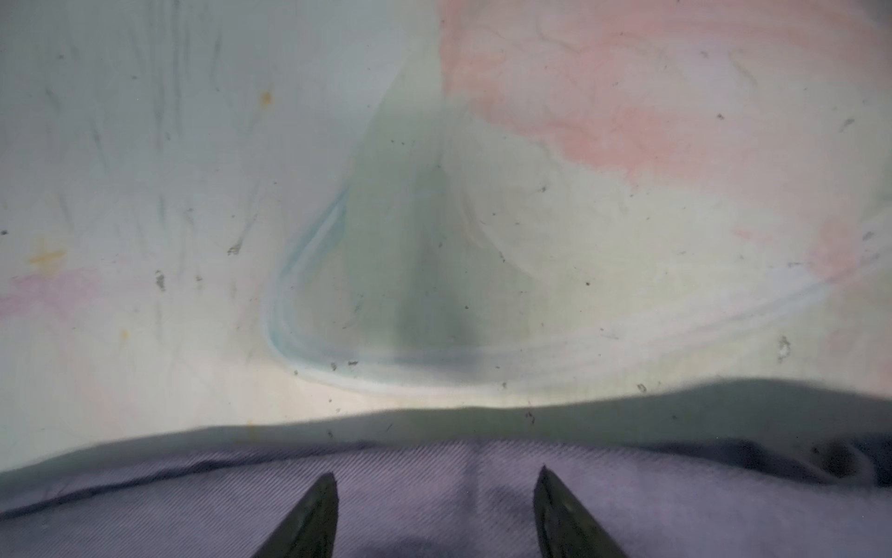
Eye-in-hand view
The lateral move that lines the hand up with the fabric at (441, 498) is 0.3 cm to the right.
In the wrist camera image, the vertical offset of the fabric from the gripper's pointing line is 3.6 cm down.
The fabric lies at roughly 12.7 cm from the camera.
